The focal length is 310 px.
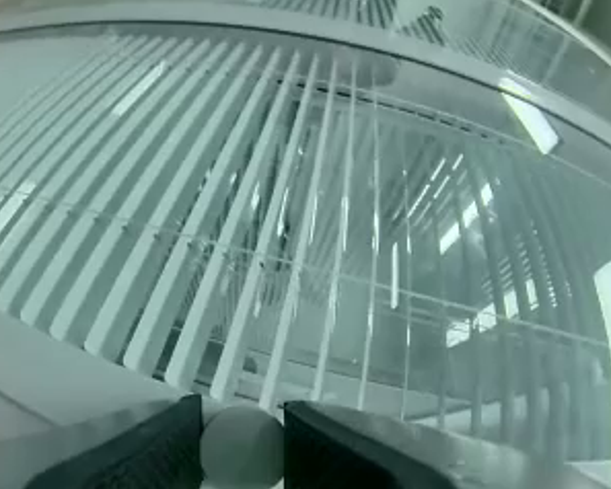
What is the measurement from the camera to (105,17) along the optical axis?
1.109 feet

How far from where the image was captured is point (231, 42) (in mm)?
339

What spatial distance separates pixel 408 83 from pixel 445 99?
4.5cm

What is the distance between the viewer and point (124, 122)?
0.235 metres

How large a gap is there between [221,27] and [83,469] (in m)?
0.438

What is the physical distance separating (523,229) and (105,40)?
535 mm

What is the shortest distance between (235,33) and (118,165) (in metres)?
0.252

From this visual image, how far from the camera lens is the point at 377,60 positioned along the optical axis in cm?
34.4

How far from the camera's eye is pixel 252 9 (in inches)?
14.52

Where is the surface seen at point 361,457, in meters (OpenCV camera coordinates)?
(0.015, 0.052, 0.069)

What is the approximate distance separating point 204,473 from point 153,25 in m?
0.481

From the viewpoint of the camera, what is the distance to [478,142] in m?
0.301

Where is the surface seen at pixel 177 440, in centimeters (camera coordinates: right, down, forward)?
(-3.6, 6.1, 8.0)

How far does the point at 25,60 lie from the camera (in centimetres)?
28.8

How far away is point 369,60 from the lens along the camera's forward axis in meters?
0.343

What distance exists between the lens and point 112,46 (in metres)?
0.320

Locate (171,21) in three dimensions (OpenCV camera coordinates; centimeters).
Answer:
(-16.5, -30.1, 33.4)

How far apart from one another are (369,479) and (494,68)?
0.506 meters
